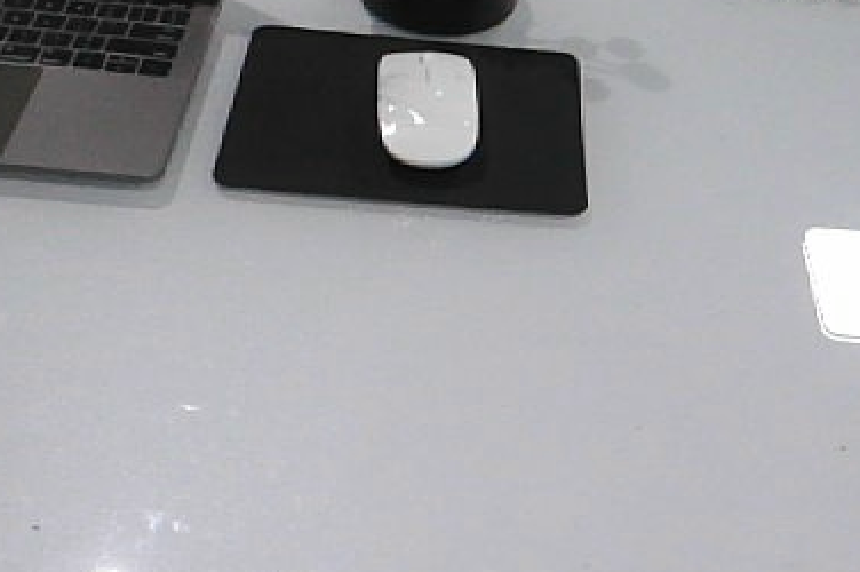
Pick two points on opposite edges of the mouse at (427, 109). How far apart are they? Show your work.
Actual size ≈ 5.6 cm
Opposite edges: (378, 109), (476, 109)
Size in pixels = 476 − 378 = 98 px
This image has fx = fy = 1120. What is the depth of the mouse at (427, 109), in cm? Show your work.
Distance = focal length × actual size ÷ size in pixels = 1120 × 5.6 ÷ 98 = 64.0 cm
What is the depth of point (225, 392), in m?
0.523
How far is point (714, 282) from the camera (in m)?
0.603
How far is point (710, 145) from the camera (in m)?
0.684
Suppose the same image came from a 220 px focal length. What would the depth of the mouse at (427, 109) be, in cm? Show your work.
Distance = focal length × actual size ÷ size in pixels = 220 × 5.6 ÷ 98 = 12.6 cm
